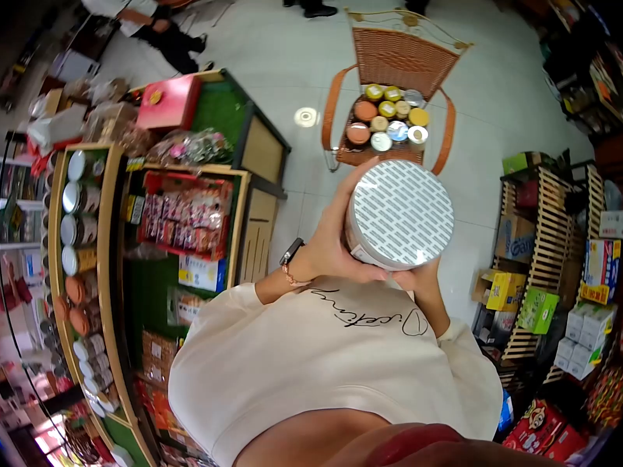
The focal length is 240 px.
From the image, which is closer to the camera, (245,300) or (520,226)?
(245,300)

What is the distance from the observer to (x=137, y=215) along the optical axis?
795mm

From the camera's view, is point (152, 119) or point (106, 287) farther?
point (152, 119)

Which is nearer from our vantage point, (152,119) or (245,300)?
(245,300)

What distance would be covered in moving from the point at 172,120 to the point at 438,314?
1.224m

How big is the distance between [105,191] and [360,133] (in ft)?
3.209

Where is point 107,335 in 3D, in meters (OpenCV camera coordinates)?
(-0.703, 0.353, 0.539)

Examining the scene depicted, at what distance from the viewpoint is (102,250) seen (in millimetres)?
530

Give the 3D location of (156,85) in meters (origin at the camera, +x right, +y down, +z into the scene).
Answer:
(-0.818, -0.792, 0.882)

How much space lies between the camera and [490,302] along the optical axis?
110.2 centimetres

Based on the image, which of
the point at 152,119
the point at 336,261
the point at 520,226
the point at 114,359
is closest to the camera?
the point at 336,261

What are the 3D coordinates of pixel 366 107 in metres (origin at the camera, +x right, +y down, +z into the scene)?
(0.242, -0.548, 0.920)

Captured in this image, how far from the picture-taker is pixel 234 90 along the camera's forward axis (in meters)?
0.969

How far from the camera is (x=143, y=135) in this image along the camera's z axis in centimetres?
86.8

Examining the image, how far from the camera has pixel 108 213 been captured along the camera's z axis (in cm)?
53.7

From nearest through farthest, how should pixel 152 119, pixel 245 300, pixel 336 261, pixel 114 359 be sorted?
pixel 336 261 < pixel 245 300 < pixel 114 359 < pixel 152 119

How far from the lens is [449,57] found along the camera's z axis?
23.53 inches

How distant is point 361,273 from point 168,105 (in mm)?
1209

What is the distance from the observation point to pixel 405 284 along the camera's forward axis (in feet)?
0.696

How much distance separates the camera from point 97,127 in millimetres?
983

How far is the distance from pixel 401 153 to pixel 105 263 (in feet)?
4.115

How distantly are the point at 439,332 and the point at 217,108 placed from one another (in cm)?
121.2

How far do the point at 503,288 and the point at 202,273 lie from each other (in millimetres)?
1636
